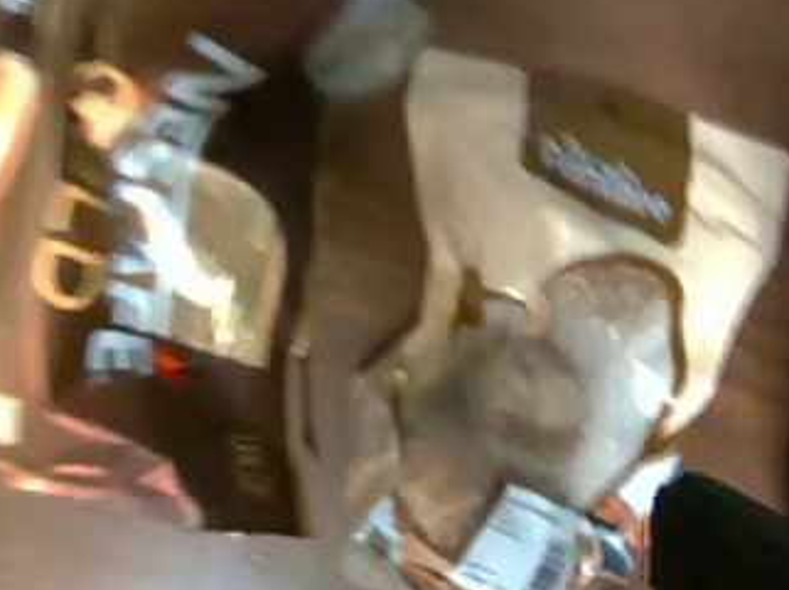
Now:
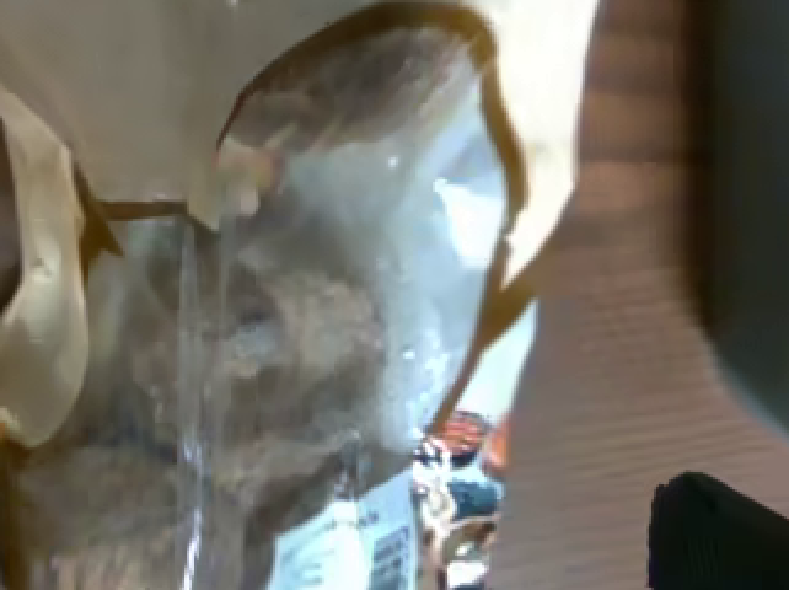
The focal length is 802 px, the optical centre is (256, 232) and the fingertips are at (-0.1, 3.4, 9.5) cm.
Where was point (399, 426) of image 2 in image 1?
[581, 485]
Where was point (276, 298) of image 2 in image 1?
[538, 380]
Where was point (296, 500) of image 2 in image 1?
[520, 480]
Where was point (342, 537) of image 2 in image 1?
[536, 521]
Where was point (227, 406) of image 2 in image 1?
[500, 425]
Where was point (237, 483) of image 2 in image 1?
[496, 456]
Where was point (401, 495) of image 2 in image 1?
[573, 525]
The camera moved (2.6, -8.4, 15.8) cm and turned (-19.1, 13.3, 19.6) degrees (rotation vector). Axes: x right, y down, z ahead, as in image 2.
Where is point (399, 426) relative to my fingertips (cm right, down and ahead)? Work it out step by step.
Match in image 1: (581, 485)
Lens distortion: small
Corrected for the turn = (581, 485) rotated by (19.1, -13.3, -19.6) degrees = (391, 125)
Shift in y = 125 - 426 = -301 px
Pixels from centre = 125 - 232 = -107 px
Depth = (focal length * move down - pixels from centre * move ahead) / shift = (802 * (-8.4) - (-107) * 15.8) / (-301) = (-6736.8 - (-1690.6)) / (-301) = -5046.2 / (-301) = 16.8 cm
Right of the camera = (x - centre x) * depth / focal length = (399 - 256) * 16.8 / 802 = 3.0 cm
Down from the camera = (y - centre y) * depth / focal length = (426 - 232) * 16.8 / 802 = 4.1 cm
Offset = (right, down, depth) - fingertips = (3.0, 4.1, 16.8) - (-0.1, 3.4, 9.5) = (3.1, 0.7, 7.3) cm
Would closing now pinch that exact spot? no
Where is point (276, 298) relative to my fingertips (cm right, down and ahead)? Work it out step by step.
Match in image 1: (538, 380)
Lens distortion: small
Corrected for the turn = (538, 380) rotated by (19.1, -13.3, -19.6) degrees = (332, 45)
Shift in y = 45 - 298 = -253 px
Pixels from centre = 45 - 232 = -187 px
Depth = (focal length * move down - pixels from centre * move ahead) / shift = (802 * (-8.4) - (-187) * 15.8) / (-253) = (-6736.8 - (-2954.6)) / (-253) = -3782.2 / (-253) = 14.9 cm
Right of the camera = (x - centre x) * depth / focal length = (276 - 256) * 14.9 / 802 = 0.4 cm
Down from the camera = (y - centre y) * depth / focal length = (298 - 232) * 14.9 / 802 = 1.2 cm
Offset = (right, down, depth) - fingertips = (0.4, 1.2, 14.9) - (-0.1, 3.4, 9.5) = (0.5, -2.2, 5.4) cm
Would closing now pinch that exact spot? no
